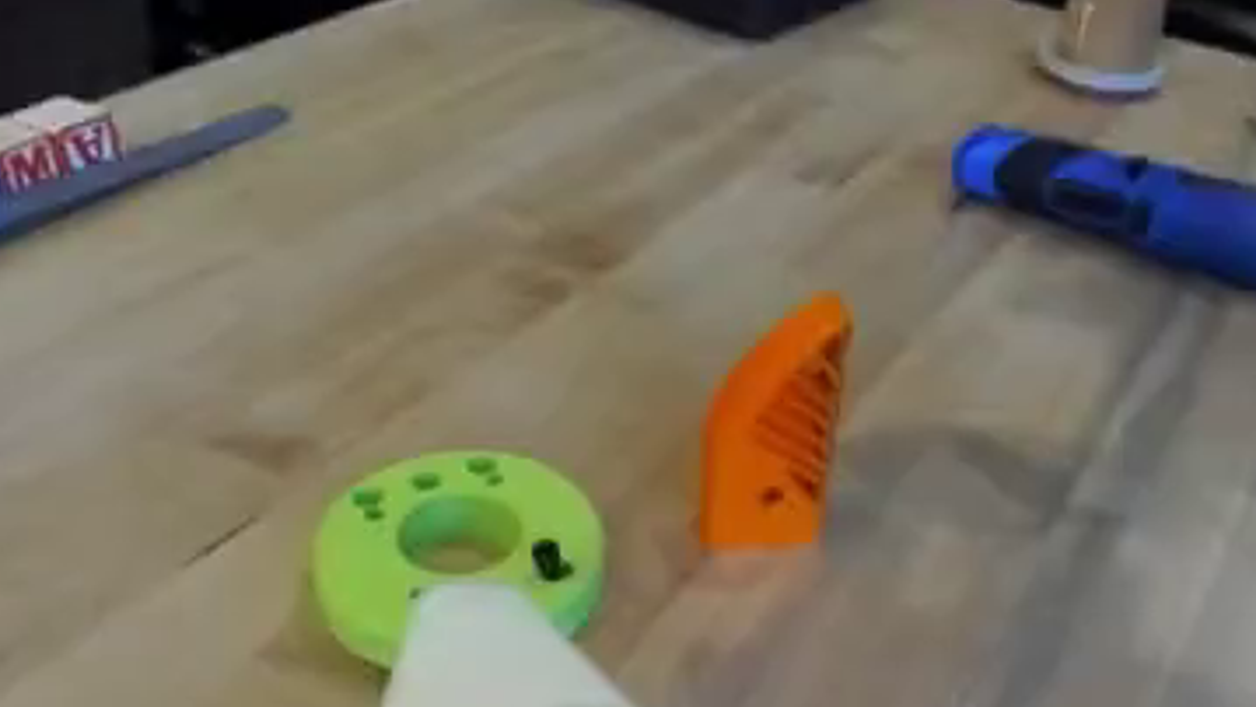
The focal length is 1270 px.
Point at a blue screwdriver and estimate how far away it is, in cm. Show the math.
Location: (1250, 236)
Endpoints: (1180, 264), (1202, 176)
Apparent size = √((1202 − 1180)² + (264 − 176)²) = 91 px
True size ≈ 4.2 cm
Depth = focal length × true size ÷ apparent size = 1270 × 4.2 ÷ 91 = 58.6 cm
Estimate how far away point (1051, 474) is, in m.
0.47
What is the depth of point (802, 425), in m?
0.40
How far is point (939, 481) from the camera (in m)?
0.47
